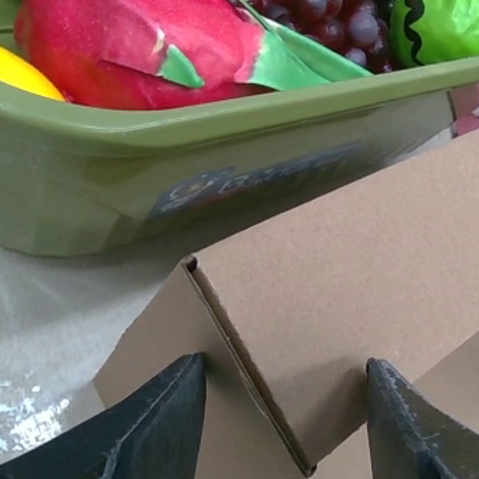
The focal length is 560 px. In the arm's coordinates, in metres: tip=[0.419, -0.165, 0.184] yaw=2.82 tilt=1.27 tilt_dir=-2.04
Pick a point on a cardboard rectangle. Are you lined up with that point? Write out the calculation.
Cardboard rectangle: at (393, 267)
Going straight down, the gripper lands at: (283, 367)
Offset right in the image ≈ 0.030 m
Offset up in the image ≈ 0.030 m
Image right, in the arm's axes = (cos(yaw), sin(yaw)) = (cos(2.82), sin(2.82)) = (-0.949, 0.316)
Image up, in the arm's axes = (-sin(yaw), cos(yaw)) = (-0.316, -0.949)
Move = offset right · image right + offset up · image up = 0.030 · (-0.949, 0.316) + 0.030 · (-0.316, -0.949) = (-0.038, -0.019) m
Goal = tip + move = (0.419, -0.165) + (-0.038, -0.019) = (0.381, -0.184) m
Distance to move = √((-0.038)² + (-0.019)²) = 0.042 m
Lined up (within 0.02 m)? 0.042 ≥ 0.02, so no
